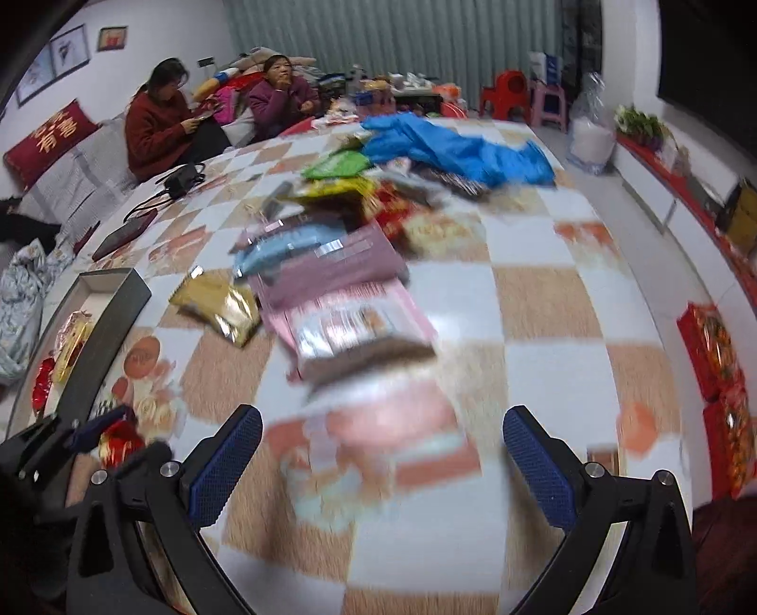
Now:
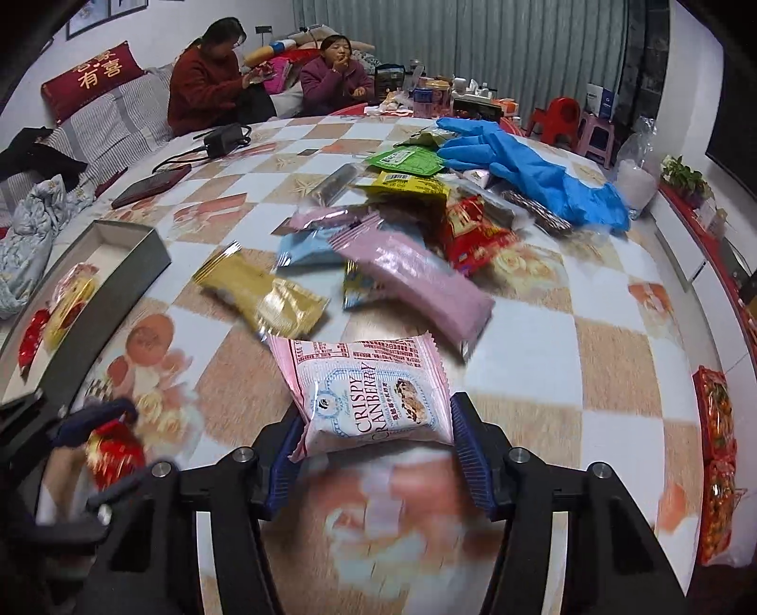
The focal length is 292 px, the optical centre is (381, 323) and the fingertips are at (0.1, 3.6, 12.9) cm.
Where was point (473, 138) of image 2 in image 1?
[392, 132]
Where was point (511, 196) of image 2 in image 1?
[429, 174]
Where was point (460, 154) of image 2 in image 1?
[381, 149]
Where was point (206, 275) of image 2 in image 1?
[179, 297]
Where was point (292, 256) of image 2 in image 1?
[243, 267]
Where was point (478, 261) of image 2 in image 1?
[388, 236]
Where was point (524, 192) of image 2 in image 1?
[440, 168]
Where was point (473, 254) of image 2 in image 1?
[383, 232]
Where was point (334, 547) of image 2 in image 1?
[289, 486]
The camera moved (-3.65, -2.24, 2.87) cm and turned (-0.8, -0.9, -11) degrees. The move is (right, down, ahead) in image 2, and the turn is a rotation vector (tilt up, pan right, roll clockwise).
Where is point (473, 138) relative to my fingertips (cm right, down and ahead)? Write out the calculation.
Same point in image 1: (392, 132)
Lens distortion: too large to triangulate
Depth by eye ≈ 24.3 cm
Right of the camera ≈ 9.3 cm
Down from the camera ≈ -18.8 cm
From the fingertips = (right, down, depth) - fingertips = (9.3, -18.8, 24.3) - (0.1, 3.6, 12.9) = (9.2, -22.4, 11.4) cm
Would closing now pinch that exact spot? no
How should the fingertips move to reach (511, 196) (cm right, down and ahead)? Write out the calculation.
Same point in image 1: (429, 174)
Lens distortion: too large to triangulate
Depth by eye ≈ 21.8 cm
Right of the camera ≈ 11.2 cm
Down from the camera ≈ -11.1 cm
From the fingertips = (right, down, depth) - fingertips = (11.2, -11.1, 21.8) - (0.1, 3.6, 12.9) = (11.1, -14.7, 8.9) cm
Would closing now pinch that exact spot? no
